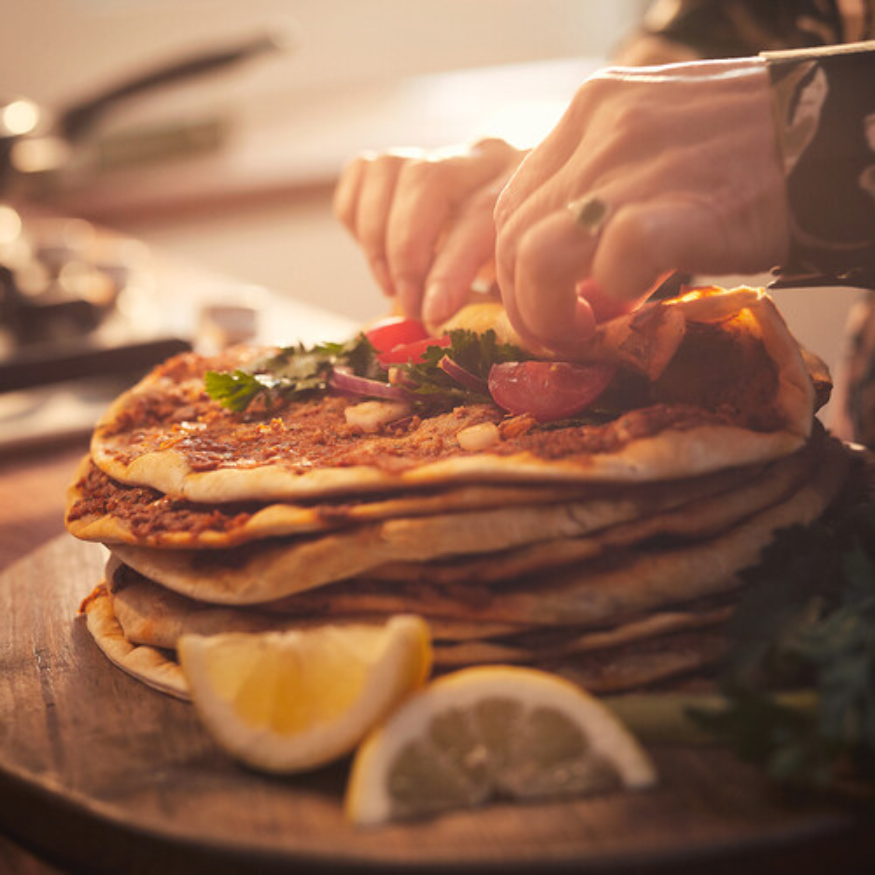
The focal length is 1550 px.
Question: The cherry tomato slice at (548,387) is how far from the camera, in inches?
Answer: ~17.7 inches.

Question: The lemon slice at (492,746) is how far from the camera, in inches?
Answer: ~14.7 inches.

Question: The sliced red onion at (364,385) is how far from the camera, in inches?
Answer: ~19.6 inches.

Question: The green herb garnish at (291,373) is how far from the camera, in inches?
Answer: ~20.7 inches.

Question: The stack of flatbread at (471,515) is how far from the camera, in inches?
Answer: ~16.1 inches.

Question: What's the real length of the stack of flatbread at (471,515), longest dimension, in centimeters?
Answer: ~21.1 centimeters.

